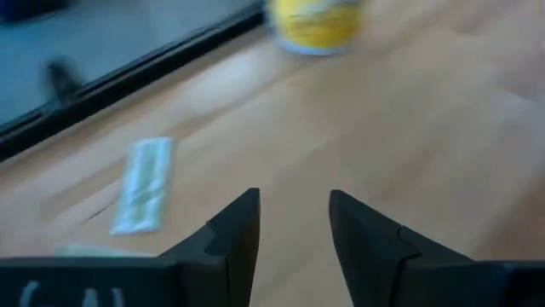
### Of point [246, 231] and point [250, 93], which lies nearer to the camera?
point [246, 231]

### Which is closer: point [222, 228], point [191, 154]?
point [222, 228]

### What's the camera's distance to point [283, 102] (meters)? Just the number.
0.292

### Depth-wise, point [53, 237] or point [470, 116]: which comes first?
point [53, 237]

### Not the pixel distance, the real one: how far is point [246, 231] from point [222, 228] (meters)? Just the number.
0.007

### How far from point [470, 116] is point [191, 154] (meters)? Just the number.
0.277

